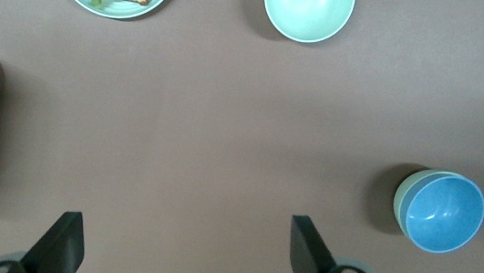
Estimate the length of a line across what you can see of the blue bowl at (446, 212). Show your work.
Actual span ≈ 13.9 cm
Edges: (397, 190), (477, 230)
Span in pixels = sqrt((477 - 397)^2 + (230 - 190)^2) = 89 px
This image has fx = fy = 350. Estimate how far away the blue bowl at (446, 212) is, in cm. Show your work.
Distance = focal length * actual span / span in pixels = 350 * 13.9 / 89 = 54.7 cm
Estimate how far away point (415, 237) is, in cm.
57.7
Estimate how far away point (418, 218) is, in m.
0.610
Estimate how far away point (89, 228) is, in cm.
63.6
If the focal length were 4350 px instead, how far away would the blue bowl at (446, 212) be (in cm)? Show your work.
Distance = focal length * actual span / span in pixels = 4350 * 13.9 / 89 = 679.4 cm
